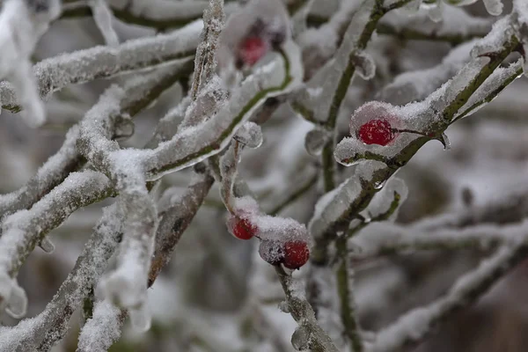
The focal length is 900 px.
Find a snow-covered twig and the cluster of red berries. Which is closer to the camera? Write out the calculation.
Snow-covered twig: pixel (433, 30), depth ≈ 29.9 cm
Cluster of red berries: pixel (274, 248), depth ≈ 20.9 cm
Depths: 20.9 < 29.9
Closer: cluster of red berries
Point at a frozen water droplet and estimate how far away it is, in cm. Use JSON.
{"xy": [17, 302], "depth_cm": 17.3}
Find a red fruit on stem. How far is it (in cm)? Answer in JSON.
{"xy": [376, 132], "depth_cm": 19.4}
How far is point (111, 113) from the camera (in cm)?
24.2
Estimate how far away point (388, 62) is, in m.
0.359
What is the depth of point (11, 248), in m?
0.175
